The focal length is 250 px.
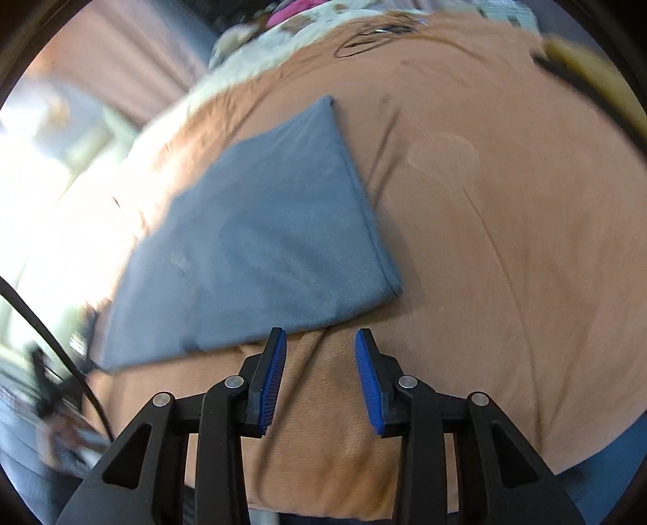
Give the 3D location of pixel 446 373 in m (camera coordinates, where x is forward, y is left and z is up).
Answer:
(0.161, -0.089, -0.072)

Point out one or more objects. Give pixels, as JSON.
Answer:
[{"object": "garment", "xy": [263, 242]}, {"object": "thin black cable", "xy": [372, 36]}]

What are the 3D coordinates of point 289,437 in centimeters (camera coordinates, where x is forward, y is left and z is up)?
(18.5, 2.9, -13.9)

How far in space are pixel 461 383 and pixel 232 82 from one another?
108.6cm

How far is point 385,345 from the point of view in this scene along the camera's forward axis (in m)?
0.188

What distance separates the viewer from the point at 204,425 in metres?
0.059

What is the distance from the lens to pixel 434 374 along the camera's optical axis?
0.538ft

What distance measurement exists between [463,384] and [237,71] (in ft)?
3.983

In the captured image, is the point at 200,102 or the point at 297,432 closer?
the point at 297,432

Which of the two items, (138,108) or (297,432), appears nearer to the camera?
(297,432)

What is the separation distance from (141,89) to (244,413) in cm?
199.9

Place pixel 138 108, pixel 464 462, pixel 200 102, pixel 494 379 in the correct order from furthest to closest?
pixel 138 108 > pixel 200 102 > pixel 494 379 > pixel 464 462

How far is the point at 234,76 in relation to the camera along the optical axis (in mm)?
758

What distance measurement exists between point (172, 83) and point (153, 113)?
30.2 centimetres

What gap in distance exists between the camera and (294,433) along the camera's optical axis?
0.607 ft

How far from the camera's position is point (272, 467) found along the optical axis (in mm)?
176

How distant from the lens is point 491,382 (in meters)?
0.142

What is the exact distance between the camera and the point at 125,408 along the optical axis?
0.292 metres
